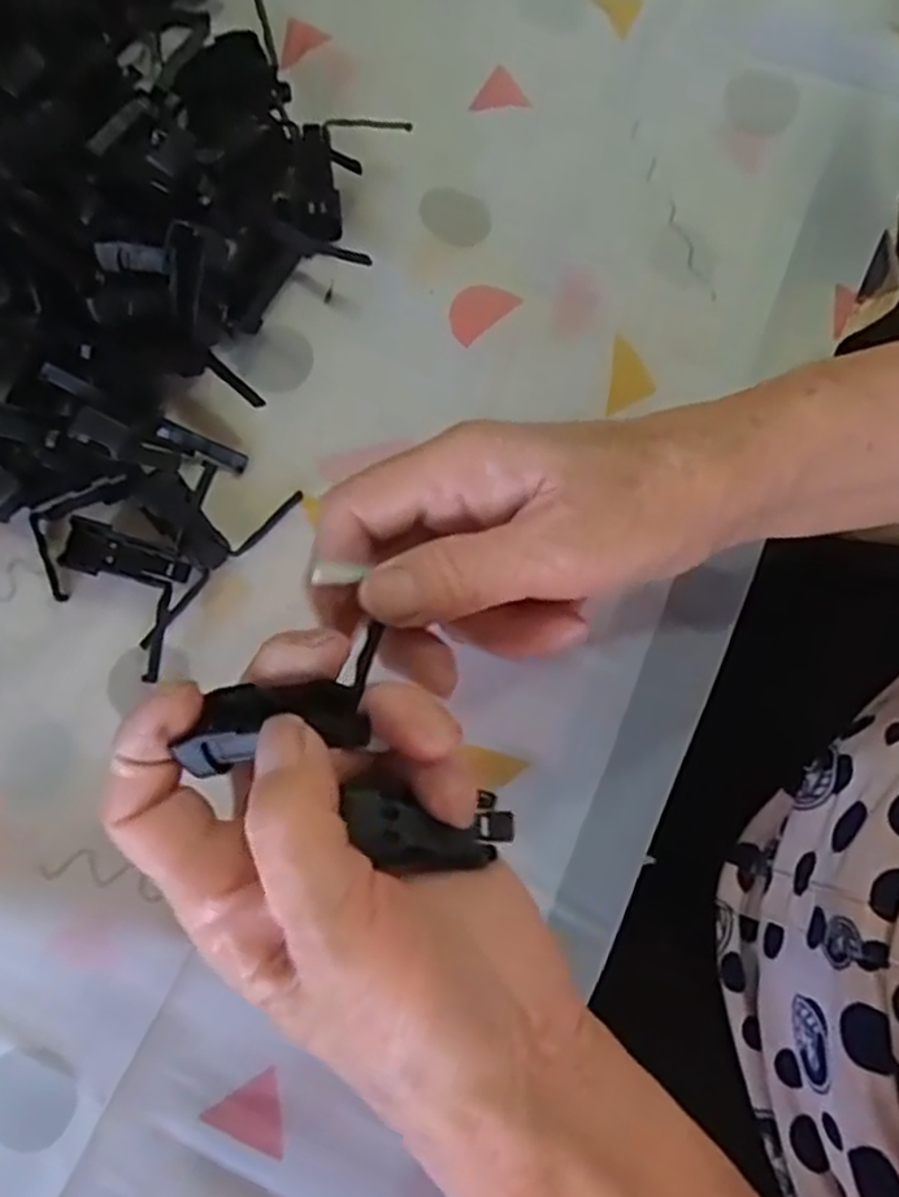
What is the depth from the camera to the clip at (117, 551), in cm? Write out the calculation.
Edge pixels: (66, 540), (189, 577)
Actual size across the line of sight ~ 5.0 cm
Size in pixels = sqrt((189 - 66)**2 + (577 - 540)**2) = 128 px
Focal length ~ 840 px
Depth = focal length * actual size / size in pixels = 840 * 5.0 / 128 = 32.8 cm
